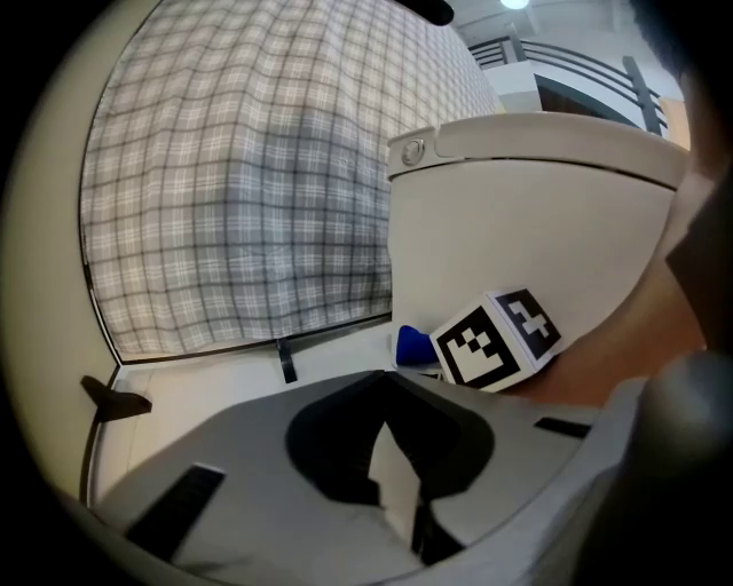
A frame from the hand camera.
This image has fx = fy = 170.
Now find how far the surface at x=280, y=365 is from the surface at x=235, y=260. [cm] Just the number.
24.5
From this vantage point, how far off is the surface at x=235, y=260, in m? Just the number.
0.273
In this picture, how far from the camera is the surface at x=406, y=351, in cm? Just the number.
24.0
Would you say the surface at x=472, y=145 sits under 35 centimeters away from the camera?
Yes.
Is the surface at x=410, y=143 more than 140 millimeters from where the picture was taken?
Yes.
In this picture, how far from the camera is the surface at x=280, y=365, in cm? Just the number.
34.4
